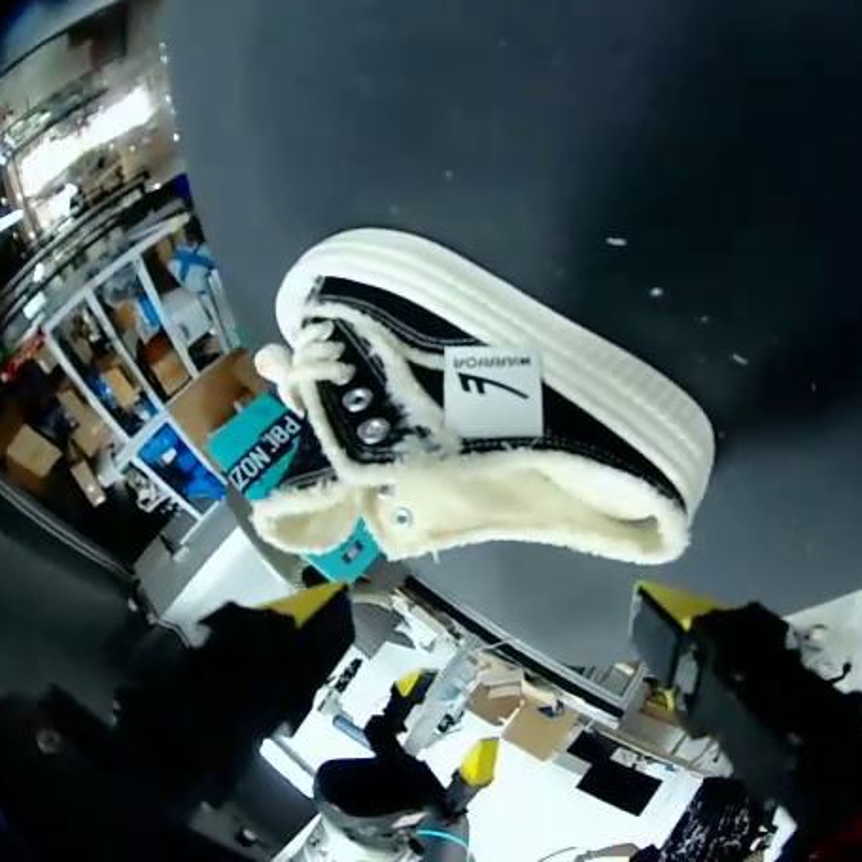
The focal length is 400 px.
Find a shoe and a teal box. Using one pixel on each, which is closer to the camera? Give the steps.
Shoe: pixel (564, 445), depth ≈ 14.1 cm
Teal box: pixel (258, 447), depth ≈ 52.5 cm
Comparison: 14.1 < 52.5
Answer: shoe
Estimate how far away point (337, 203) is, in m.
0.192
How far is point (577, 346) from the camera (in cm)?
15.7
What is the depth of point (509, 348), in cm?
15.0
